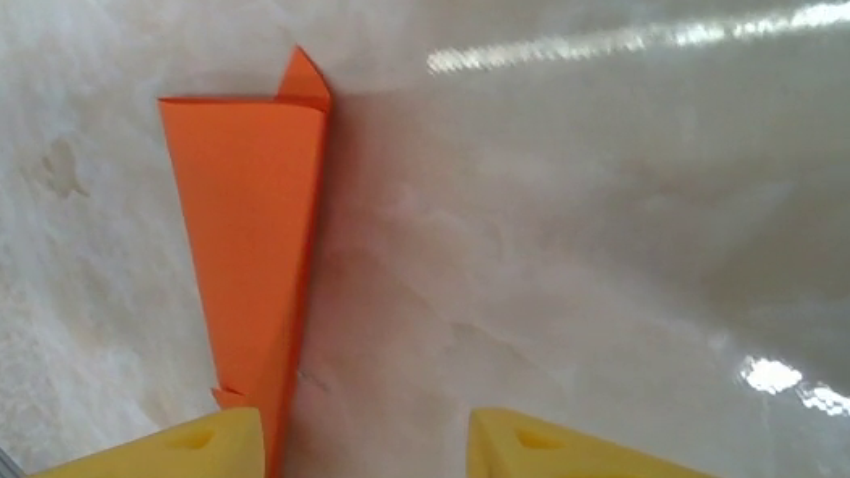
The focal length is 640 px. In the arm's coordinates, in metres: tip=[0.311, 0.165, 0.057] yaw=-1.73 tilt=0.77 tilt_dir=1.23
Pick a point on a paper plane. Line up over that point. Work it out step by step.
Paper plane: pixel (251, 241)
Spot straight below the gripper: (532, 319)
Offset right in the image ≈ -0.090 m
Offset up in the image ≈ -0.007 m (measured in the arm's xy plane; from this camera angle, the point appears above the landing spot)
Image right, in the arm's axes = (cos(yaw), sin(yaw)) = (cos(-1.73), sin(-1.73)) = (-0.159, -0.987)
Image up, in the arm's axes = (-sin(yaw), cos(yaw)) = (0.987, -0.159)
Move = offset right × image right + offset up × image up = -0.090 × (-0.159, -0.987) + (-0.007) × (0.987, -0.159) = (0.007, 0.090) m
Goal = tip + move = (0.311, 0.165) + (0.007, 0.090) = (0.318, 0.255) m
Distance to move = √(0.007² + 0.090²) = 0.090 m
Lined up already (within 0.02 m)? 0.090 ≥ 0.02, so no
